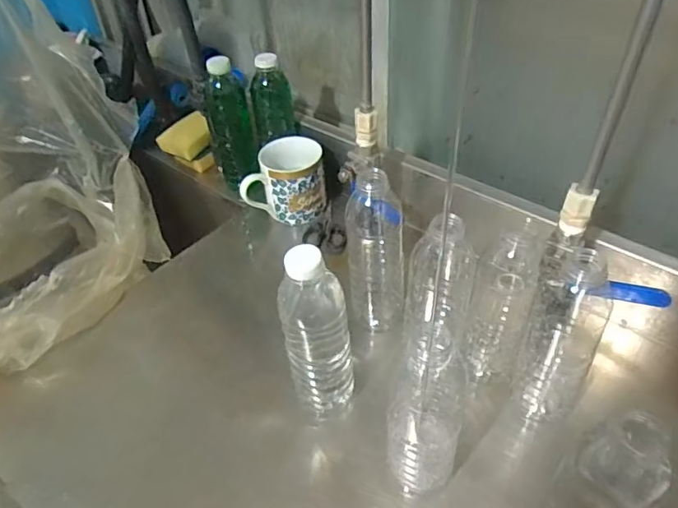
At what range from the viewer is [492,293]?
1.788ft

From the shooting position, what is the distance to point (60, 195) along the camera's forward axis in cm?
75.5

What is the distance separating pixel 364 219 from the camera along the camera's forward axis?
52.8 centimetres

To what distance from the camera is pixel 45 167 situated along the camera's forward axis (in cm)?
76.3

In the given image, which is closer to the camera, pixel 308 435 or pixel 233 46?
pixel 308 435

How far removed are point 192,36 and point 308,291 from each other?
47.3cm

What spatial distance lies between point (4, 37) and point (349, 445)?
0.640 meters

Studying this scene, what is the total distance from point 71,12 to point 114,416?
91.7 cm

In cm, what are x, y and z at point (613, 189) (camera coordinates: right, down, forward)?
(32.8, -7.7, 63.8)

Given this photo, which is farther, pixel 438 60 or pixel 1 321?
pixel 438 60

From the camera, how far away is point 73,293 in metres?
0.658

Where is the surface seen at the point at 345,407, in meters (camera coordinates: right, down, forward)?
(0.006, 0.164, 0.567)

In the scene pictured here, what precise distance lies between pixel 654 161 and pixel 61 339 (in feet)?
2.340

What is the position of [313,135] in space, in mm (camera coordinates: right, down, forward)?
(-38, -173, 765)

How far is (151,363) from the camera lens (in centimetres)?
65.6

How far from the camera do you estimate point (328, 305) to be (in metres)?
0.466

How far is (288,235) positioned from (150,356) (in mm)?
249

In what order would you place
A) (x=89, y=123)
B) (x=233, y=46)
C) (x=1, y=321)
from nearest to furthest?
(x=1, y=321) → (x=89, y=123) → (x=233, y=46)

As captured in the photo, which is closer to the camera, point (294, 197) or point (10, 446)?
point (10, 446)

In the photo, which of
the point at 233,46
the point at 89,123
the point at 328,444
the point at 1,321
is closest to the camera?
the point at 328,444

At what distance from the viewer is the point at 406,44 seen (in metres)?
0.721

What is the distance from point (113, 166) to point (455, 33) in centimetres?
49.0

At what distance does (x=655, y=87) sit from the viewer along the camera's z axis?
55.2cm
